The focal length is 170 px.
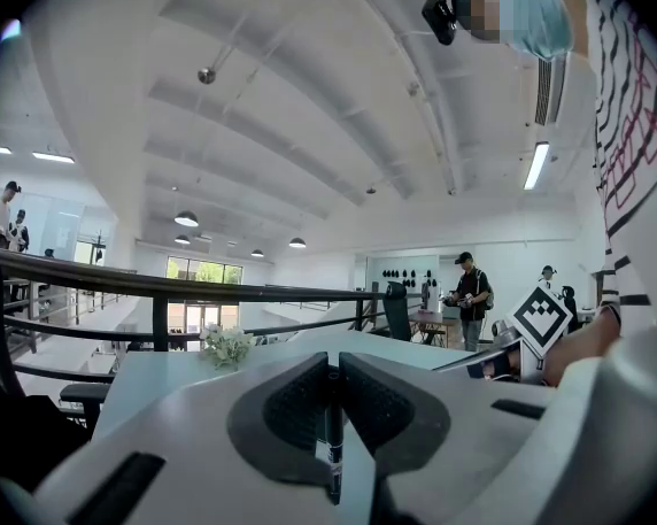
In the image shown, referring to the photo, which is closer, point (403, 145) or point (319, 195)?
point (403, 145)

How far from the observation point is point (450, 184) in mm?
3333

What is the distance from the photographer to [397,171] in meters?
3.694

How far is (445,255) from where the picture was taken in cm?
537.4

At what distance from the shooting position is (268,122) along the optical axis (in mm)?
2643

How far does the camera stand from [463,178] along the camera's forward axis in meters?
3.206

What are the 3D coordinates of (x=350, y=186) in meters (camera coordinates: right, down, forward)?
(0.633, -2.187, 4.757)

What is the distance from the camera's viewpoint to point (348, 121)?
98.61 inches

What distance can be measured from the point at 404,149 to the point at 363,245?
3042mm

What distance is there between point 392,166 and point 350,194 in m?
1.671

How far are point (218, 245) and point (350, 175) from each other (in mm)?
5126

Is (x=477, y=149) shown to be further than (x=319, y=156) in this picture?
No

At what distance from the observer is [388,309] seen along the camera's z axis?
1.564 m

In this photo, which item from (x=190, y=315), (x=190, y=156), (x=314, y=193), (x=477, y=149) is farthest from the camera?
(x=190, y=315)

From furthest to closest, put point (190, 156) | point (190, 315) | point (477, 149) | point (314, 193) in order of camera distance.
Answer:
point (190, 315) → point (314, 193) → point (190, 156) → point (477, 149)

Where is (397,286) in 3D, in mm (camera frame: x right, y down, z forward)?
(721, 249, 1712)

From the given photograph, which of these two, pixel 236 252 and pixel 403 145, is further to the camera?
pixel 236 252

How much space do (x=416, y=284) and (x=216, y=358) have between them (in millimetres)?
6447

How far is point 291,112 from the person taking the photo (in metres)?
2.426

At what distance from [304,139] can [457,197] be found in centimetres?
392.3

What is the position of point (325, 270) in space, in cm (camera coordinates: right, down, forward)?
(-10.7, 29.3, 631.4)

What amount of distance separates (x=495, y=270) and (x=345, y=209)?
4.871 meters

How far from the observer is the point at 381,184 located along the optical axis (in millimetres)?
4393
